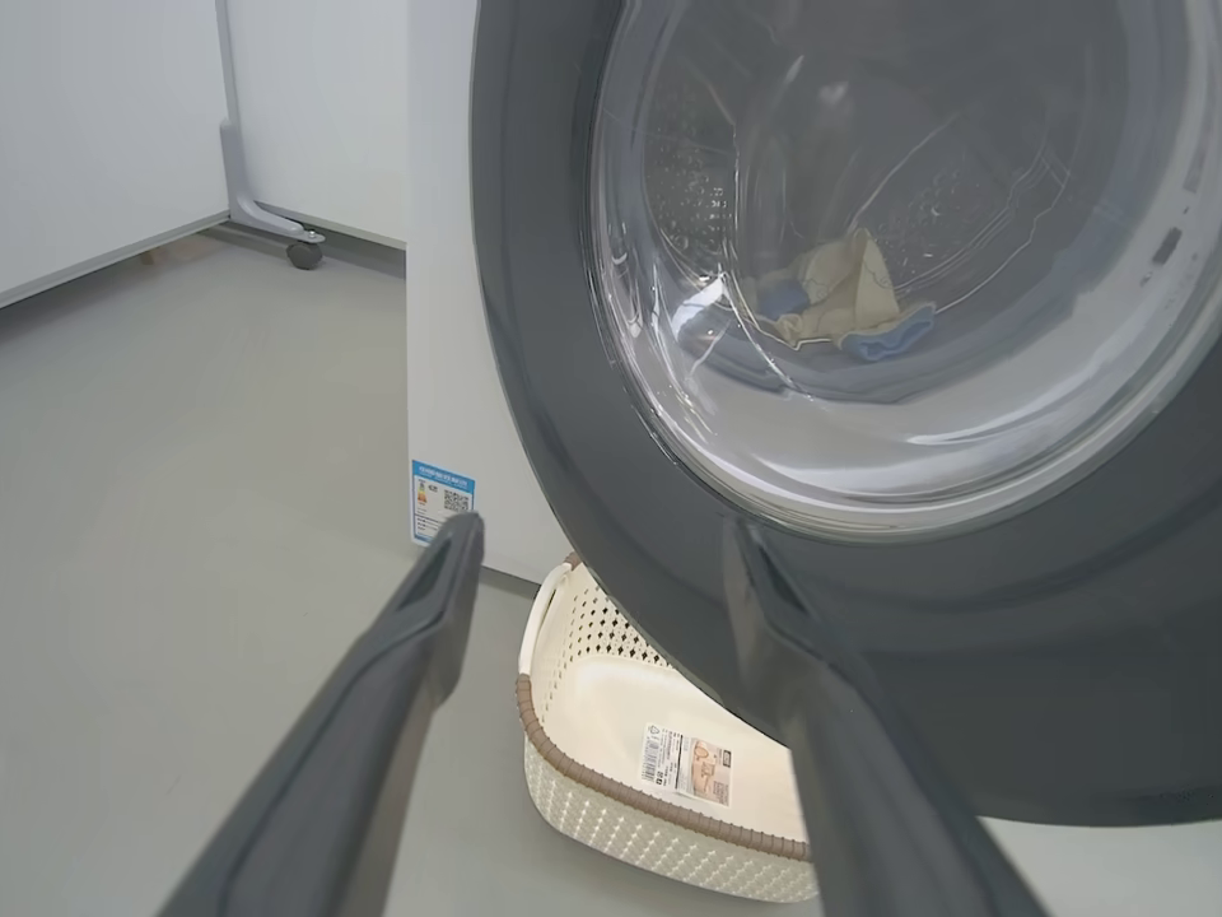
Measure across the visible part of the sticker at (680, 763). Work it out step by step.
Real size ≈ 7.8 cm
Opposite edges: (642, 751), (730, 779)
Size in the image = √((730 - 642)² + (779 - 751)²) = 92 px
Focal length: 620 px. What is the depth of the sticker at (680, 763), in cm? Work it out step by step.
Depth = focal length · real size / size in the image = 620 · 7.8 / 92 = 52.6 cm
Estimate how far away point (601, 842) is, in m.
0.417
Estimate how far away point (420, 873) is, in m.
0.439
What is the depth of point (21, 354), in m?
0.841
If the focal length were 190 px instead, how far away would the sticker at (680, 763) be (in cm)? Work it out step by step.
Depth = focal length · real size / size in the image = 190 · 7.8 / 92 = 16.1 cm
